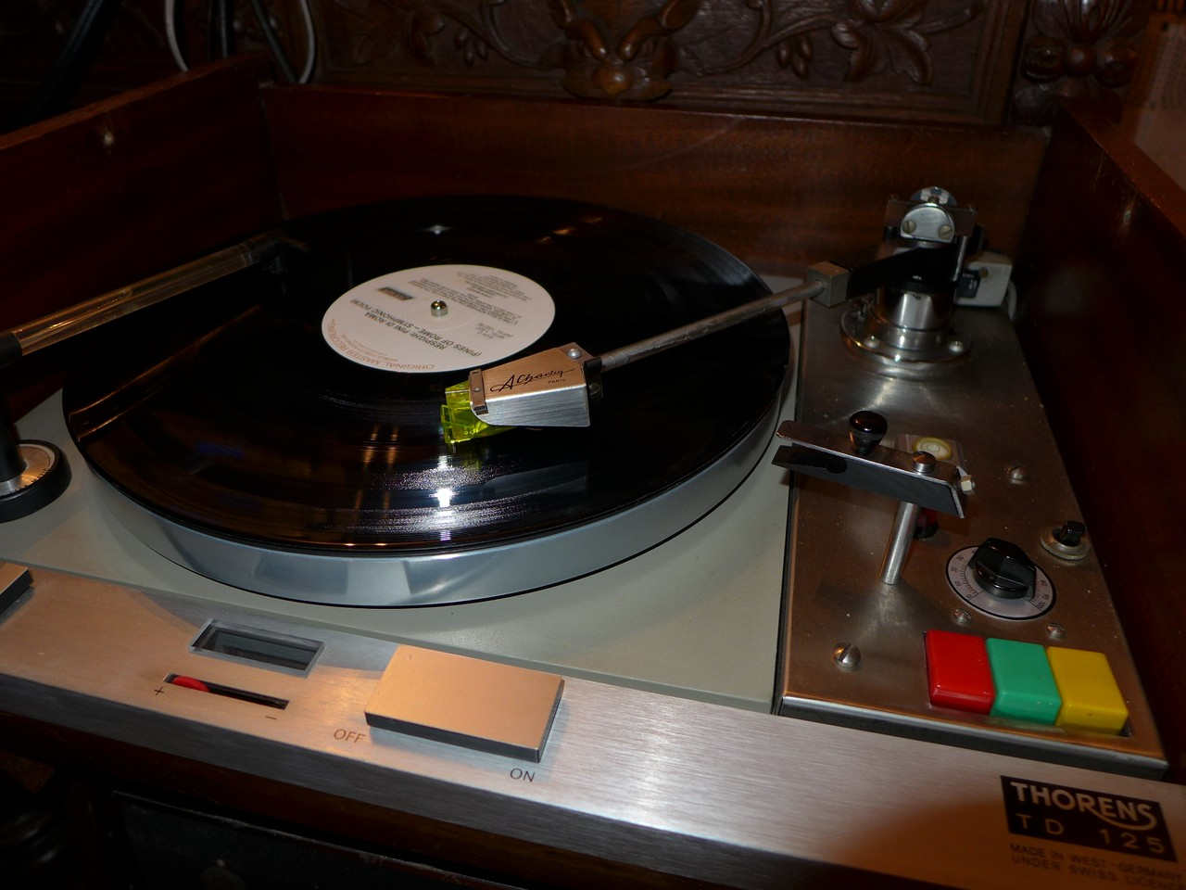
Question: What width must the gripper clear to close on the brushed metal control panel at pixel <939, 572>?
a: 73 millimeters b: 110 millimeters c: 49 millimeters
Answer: b

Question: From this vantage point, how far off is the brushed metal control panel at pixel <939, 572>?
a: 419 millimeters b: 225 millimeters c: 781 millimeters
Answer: a

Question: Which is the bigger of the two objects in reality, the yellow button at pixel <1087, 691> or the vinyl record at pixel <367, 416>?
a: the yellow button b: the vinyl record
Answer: b

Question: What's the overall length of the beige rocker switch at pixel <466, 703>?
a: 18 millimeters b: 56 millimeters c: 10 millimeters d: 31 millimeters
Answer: b

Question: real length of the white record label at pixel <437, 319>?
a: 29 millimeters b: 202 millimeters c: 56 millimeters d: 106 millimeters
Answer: d

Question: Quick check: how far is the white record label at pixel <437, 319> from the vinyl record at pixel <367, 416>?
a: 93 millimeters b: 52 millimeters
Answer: a

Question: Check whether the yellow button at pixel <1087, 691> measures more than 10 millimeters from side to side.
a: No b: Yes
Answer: b

